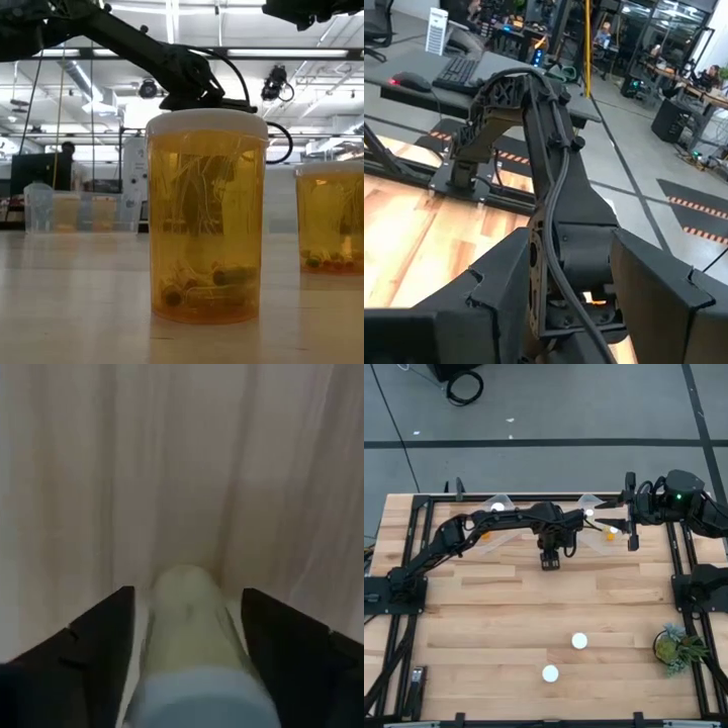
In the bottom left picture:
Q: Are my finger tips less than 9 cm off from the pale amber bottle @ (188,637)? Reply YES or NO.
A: YES
